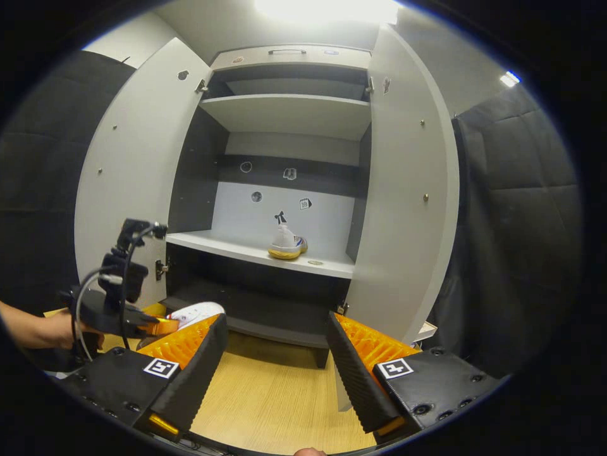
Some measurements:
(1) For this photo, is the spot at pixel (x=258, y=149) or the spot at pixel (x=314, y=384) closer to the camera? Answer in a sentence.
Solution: The spot at pixel (x=314, y=384) is closest.
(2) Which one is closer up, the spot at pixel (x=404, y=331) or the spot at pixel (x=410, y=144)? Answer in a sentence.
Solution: The closer one is the spot at pixel (x=404, y=331).
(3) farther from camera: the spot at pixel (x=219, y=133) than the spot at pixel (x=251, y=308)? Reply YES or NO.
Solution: YES.
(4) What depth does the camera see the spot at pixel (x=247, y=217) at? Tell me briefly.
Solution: Approximately 67.8 centimeters.
